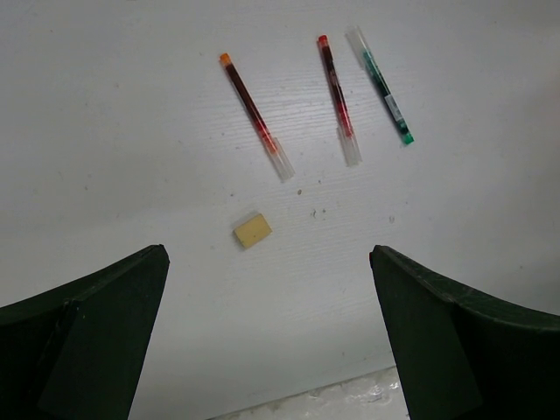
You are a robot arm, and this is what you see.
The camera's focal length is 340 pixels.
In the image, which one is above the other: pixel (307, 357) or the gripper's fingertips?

The gripper's fingertips.

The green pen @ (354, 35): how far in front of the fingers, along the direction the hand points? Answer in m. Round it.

About 0.31 meters.

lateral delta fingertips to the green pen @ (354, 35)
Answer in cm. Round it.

Right 9 centimeters.

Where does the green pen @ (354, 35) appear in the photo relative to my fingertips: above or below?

Above.

